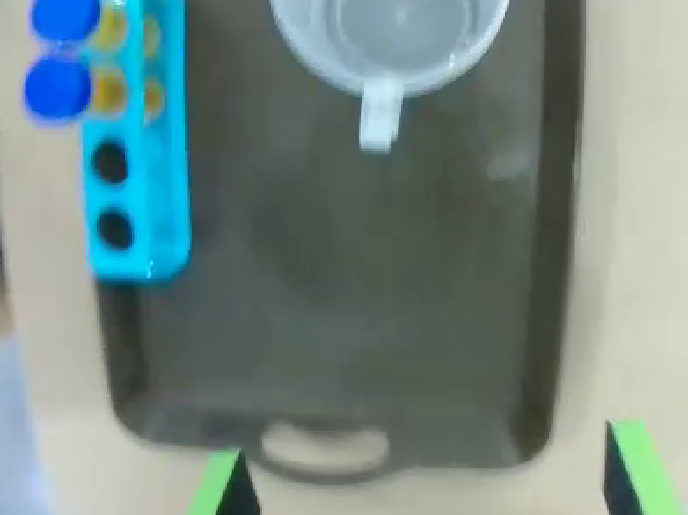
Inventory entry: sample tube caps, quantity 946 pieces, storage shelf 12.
Which of point <373, 350> and point <673, 62> is at the greater distance from the camera?
Answer:
Point <373, 350>.
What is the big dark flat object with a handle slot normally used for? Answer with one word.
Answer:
Carrying
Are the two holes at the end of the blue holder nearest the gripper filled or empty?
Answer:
They are empty.
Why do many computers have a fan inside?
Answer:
A fan moves air over the hot parts to keep the computer from overheating.
Find the depth of point <648, 16>. Answer in cm. No need to be exact. Spell it out.
Answer:
Thirty-three centimetres.
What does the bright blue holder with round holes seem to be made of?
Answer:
It seems to be made of plastic.
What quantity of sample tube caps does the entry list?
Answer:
946 pieces
